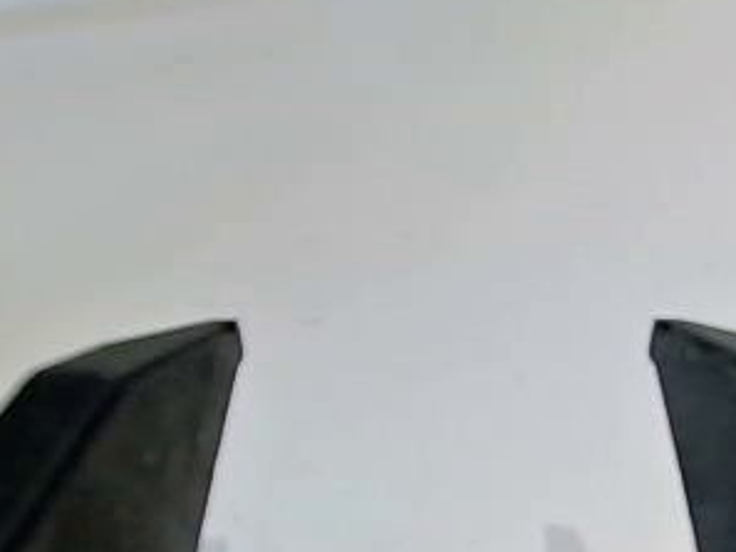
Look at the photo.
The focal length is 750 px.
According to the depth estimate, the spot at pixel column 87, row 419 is 68 mm from the camera.
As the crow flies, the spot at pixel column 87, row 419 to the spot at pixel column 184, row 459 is 19 mm.
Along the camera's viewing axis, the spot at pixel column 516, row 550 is 114 mm out.
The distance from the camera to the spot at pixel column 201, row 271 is 173 mm.
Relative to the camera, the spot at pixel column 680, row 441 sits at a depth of 90 mm.
